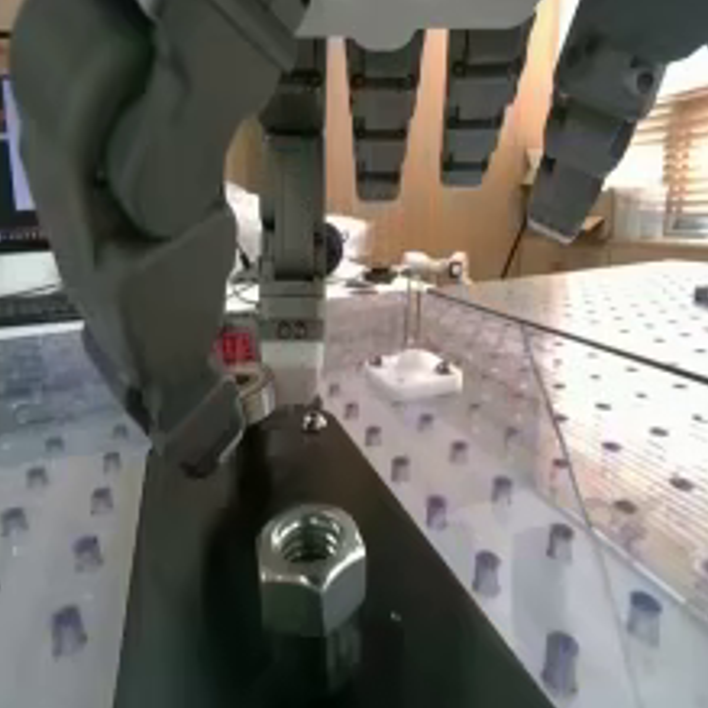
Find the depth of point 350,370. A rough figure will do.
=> 24 centimetres
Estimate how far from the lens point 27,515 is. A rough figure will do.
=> 14 centimetres
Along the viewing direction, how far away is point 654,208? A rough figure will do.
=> 245 centimetres
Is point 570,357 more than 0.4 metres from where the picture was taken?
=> No
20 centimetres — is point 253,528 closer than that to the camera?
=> Yes
